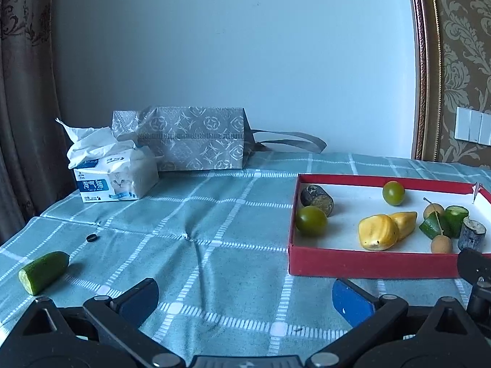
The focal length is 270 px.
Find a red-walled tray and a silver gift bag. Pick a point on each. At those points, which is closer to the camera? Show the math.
Red-walled tray: pixel (334, 255), depth ≈ 22.1 cm
Silver gift bag: pixel (187, 138), depth ≈ 50.4 cm
Depths: 22.1 < 50.4
Answer: red-walled tray
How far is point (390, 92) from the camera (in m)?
0.60
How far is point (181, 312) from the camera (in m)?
0.21
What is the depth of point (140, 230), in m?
0.34
